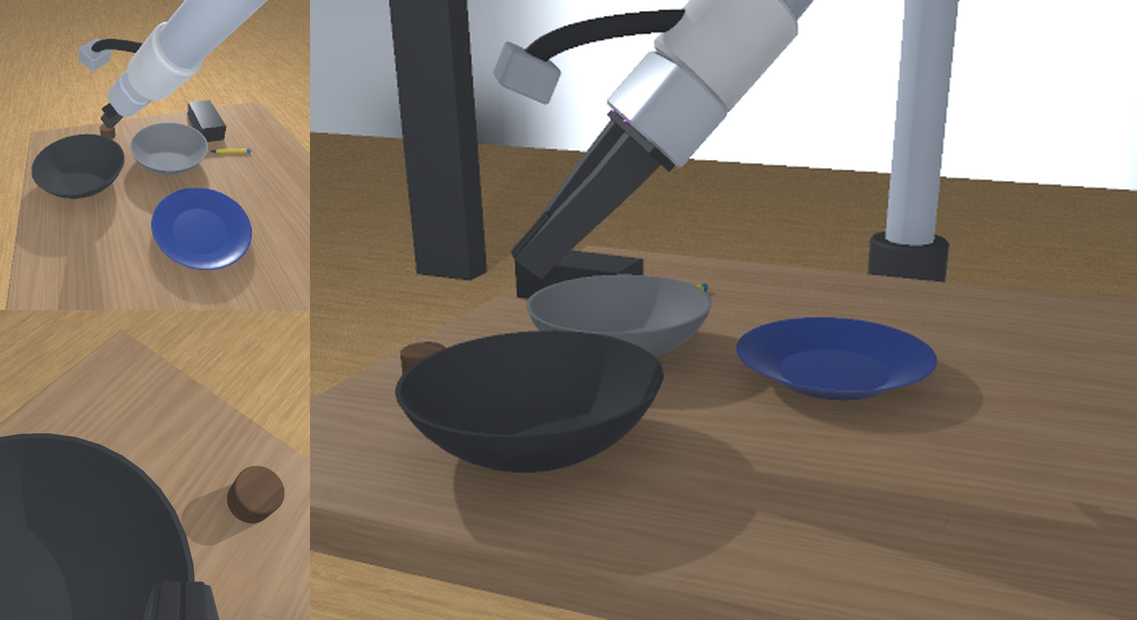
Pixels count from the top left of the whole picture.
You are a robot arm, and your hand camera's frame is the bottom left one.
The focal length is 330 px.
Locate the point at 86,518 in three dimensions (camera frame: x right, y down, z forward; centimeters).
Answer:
(-4.2, 3.3, 20.9)

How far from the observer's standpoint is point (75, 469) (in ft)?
0.656

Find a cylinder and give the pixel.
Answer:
(255,494)

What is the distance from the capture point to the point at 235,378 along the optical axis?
1.041m

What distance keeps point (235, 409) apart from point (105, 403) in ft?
0.327

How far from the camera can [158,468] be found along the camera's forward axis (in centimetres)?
23.3

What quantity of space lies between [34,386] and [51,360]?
10.5cm

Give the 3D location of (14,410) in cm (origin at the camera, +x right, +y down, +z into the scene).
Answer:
(-39.2, -15.1, 97.6)

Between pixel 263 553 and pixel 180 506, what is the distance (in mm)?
63

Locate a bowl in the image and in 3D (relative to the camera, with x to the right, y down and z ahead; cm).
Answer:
(42, 533), at (-6.8, 4.2, 20.9)

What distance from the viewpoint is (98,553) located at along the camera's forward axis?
20.5 centimetres

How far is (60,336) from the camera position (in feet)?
3.586

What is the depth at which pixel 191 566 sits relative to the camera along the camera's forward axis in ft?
0.527

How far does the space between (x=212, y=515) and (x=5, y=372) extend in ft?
3.246

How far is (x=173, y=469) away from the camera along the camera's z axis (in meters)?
0.233

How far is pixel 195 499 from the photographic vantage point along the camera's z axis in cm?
22.4
